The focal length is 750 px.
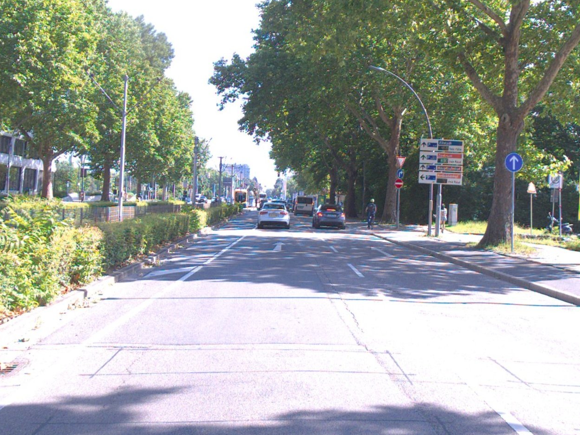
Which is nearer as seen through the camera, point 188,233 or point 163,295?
point 163,295

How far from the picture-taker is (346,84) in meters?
52.0

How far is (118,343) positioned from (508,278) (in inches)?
455

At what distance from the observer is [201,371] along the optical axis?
23.6 feet

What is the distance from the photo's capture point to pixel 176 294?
511 inches

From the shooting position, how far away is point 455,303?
13.2 m

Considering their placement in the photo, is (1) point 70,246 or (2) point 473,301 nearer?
(1) point 70,246

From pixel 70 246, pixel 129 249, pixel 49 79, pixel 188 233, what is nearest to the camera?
pixel 70 246

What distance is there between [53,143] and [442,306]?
6215 centimetres

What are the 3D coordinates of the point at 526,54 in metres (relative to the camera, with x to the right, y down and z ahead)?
(8.54, -5.59, 26.75)

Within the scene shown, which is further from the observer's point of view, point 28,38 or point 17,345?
point 28,38

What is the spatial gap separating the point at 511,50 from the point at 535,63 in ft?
11.0

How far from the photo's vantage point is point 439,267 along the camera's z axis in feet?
71.7

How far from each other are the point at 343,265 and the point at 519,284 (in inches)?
194

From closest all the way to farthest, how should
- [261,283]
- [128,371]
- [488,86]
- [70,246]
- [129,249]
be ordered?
1. [128,371]
2. [70,246]
3. [261,283]
4. [129,249]
5. [488,86]

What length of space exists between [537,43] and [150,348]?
2226 cm

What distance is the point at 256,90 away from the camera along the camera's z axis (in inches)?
1941

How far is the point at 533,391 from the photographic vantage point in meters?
6.75

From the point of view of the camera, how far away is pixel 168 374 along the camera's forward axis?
23.1ft

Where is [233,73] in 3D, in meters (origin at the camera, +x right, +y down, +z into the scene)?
(-4.06, -9.85, 53.38)

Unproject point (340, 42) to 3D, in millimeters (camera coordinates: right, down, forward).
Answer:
(1987, -6510, 28955)

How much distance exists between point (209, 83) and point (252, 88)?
14.6 ft

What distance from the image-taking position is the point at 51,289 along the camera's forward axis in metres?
10.1
